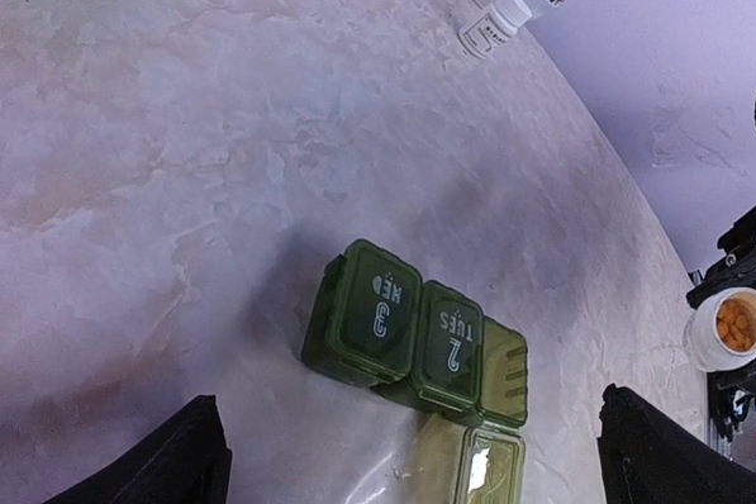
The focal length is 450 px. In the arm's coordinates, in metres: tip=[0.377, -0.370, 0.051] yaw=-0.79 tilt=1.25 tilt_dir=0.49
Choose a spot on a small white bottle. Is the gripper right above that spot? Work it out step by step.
Small white bottle: pixel (499, 19)
Where the gripper would land: (318, 441)
Error right in the image ≈ 0.100 m
Error up in the image ≈ 0.305 m
Image right, in the arm's axes = (cos(yaw), sin(yaw)) = (cos(-0.79), sin(-0.79)) = (0.704, -0.710)
Image up, in the arm's axes = (-sin(yaw), cos(yaw)) = (0.710, 0.704)
Move = error right × image right + error up × image up = 0.100 × (0.704, -0.710) + 0.305 × (0.710, 0.704) = (0.287, 0.144) m
Goal = tip + move = (0.377, -0.370) + (0.287, 0.144) = (0.664, -0.226) m
Length of the move = √(0.287² + 0.144²) = 0.321 m
Lined up (within 0.02 m)? 0.321 ≥ 0.02, so no
